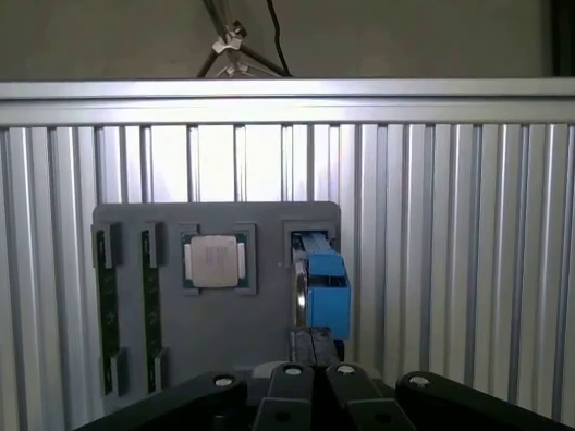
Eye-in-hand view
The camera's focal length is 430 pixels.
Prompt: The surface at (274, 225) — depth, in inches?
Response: 14.1 inches

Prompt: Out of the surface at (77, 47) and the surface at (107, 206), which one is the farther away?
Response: The surface at (77, 47)

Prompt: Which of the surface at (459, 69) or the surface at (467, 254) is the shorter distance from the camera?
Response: The surface at (467, 254)

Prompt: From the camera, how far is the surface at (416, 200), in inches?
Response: 14.4 inches

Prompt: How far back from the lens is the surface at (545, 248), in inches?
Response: 14.7 inches

